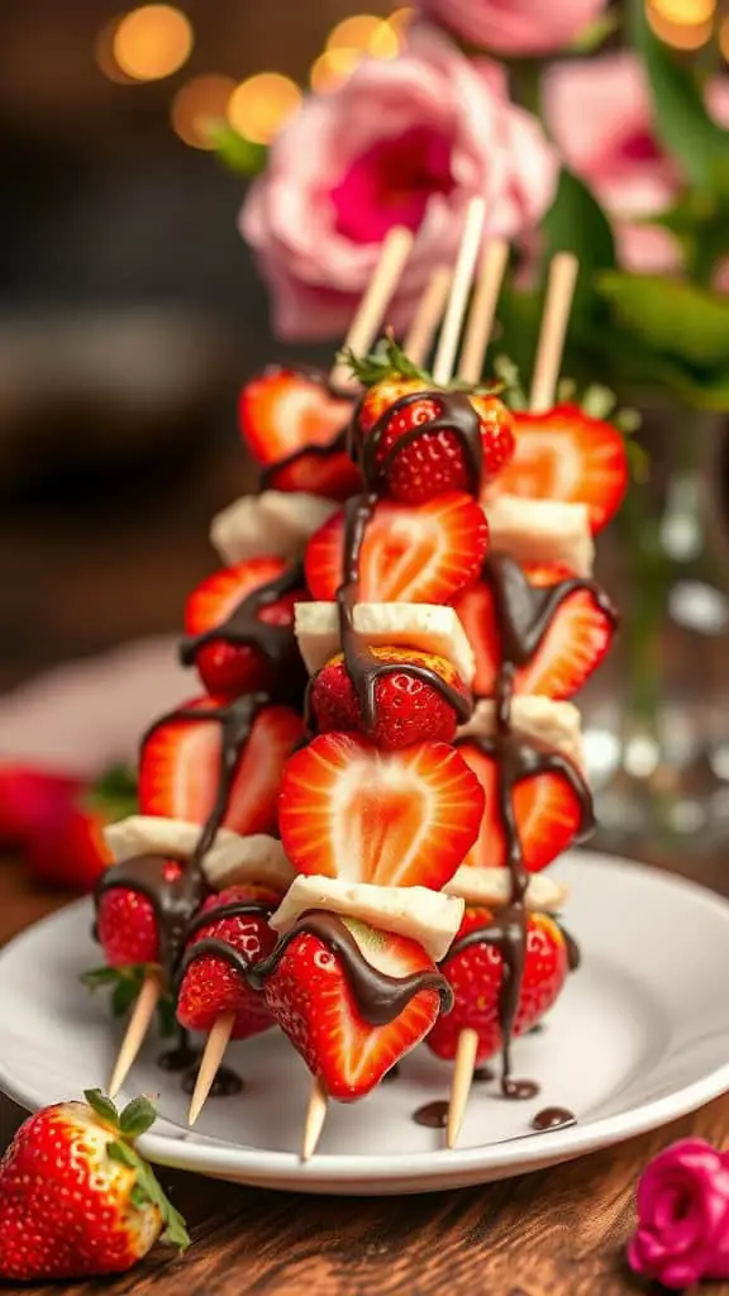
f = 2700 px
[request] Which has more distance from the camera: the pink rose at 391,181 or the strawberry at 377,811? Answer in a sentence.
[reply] The pink rose is further away.
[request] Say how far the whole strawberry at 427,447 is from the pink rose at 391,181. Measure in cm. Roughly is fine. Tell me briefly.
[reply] Looks like 16 cm.
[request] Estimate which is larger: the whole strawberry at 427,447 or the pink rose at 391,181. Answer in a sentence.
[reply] The pink rose comes out bigger.
